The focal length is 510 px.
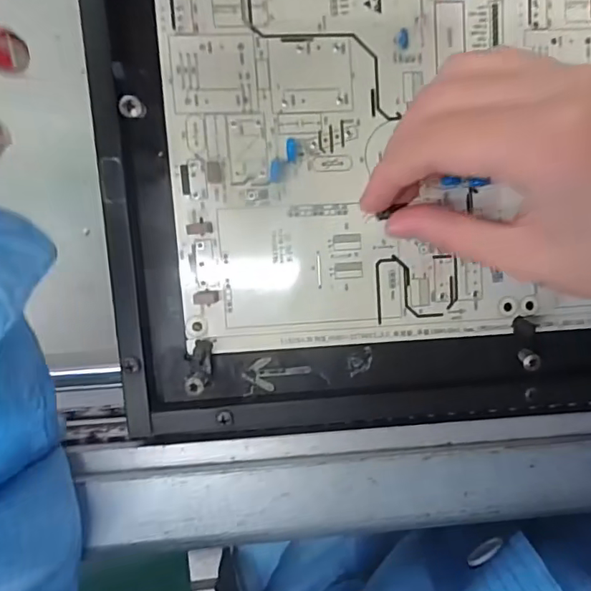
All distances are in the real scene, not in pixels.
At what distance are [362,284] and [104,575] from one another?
0.306 m

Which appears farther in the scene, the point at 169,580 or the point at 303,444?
the point at 169,580

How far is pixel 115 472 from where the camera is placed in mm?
222

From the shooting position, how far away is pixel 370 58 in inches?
8.00

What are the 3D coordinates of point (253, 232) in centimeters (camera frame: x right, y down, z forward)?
(-1.6, -2.6, 21.5)

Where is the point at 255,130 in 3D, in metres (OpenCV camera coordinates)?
(-0.015, -0.067, 0.210)

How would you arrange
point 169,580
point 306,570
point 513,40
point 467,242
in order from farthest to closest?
point 169,580, point 306,570, point 513,40, point 467,242

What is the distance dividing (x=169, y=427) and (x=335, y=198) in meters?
0.115

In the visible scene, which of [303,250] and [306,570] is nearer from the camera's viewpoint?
[303,250]

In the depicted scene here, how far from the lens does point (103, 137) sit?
20.4 cm

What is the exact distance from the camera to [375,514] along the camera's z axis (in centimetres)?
21.5

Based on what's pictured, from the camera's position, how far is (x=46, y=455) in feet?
0.694

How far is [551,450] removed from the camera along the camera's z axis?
20.9 cm

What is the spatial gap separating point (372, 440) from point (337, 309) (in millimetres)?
58

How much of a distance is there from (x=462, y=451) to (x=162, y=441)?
0.127m

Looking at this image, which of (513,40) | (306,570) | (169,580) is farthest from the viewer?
(169,580)

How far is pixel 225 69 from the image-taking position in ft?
0.679

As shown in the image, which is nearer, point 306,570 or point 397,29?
point 397,29

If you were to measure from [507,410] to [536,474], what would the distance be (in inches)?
1.16

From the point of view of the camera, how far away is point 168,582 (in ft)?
1.348

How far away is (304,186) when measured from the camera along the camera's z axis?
21.1 cm

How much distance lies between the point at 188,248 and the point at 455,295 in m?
0.113

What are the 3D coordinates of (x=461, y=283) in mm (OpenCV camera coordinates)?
(73, -5, 213)
